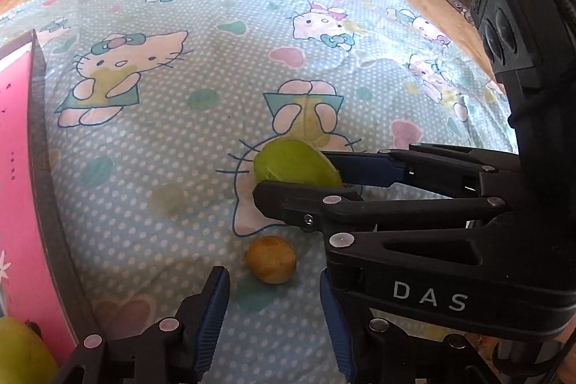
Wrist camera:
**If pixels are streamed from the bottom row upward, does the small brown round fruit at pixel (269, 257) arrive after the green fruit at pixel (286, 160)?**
no

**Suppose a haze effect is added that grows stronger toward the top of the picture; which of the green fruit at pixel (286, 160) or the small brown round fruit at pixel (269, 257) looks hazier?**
the green fruit

